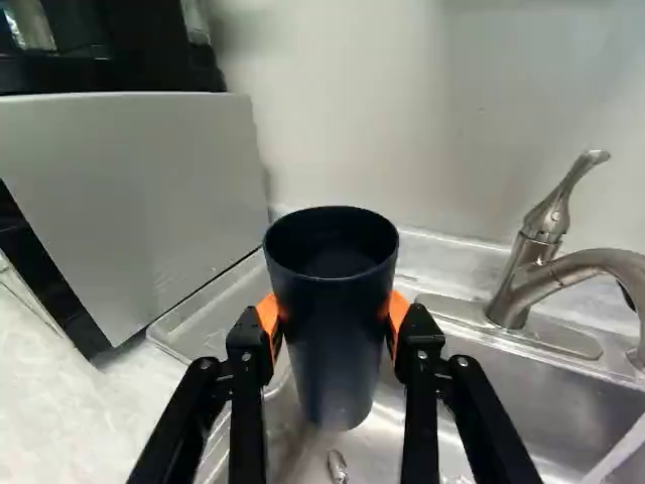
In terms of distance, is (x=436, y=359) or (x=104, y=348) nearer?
(x=436, y=359)

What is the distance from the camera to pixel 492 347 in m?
0.35

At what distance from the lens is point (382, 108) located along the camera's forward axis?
41.2 centimetres

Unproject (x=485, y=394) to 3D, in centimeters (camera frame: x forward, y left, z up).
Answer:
(10.3, -6.6, -6.2)

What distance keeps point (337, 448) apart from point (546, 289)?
0.41m

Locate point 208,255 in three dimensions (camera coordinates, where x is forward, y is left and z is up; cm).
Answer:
(42.6, 21.9, -0.8)

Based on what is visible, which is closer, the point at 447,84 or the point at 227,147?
the point at 447,84

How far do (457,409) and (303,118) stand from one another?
1.684 feet

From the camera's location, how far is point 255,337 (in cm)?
12.6

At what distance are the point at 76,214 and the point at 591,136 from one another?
646 millimetres

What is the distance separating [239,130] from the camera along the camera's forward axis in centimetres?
42.3

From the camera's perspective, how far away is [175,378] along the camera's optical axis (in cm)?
31.3

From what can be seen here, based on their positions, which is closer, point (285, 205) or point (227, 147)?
point (227, 147)

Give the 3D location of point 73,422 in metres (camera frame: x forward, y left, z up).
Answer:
(0.266, 0.300, -0.200)

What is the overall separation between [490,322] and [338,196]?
14.28 inches

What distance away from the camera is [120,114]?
269 millimetres

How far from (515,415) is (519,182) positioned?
378mm

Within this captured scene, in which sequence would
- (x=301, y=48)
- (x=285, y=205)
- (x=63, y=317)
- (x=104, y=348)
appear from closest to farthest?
(x=63, y=317) < (x=104, y=348) < (x=301, y=48) < (x=285, y=205)

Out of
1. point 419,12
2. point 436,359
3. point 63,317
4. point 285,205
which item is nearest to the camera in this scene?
point 436,359

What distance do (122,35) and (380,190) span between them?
425mm

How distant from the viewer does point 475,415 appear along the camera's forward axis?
0.10 metres

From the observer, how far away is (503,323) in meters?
0.36

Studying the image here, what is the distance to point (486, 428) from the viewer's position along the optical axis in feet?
0.29
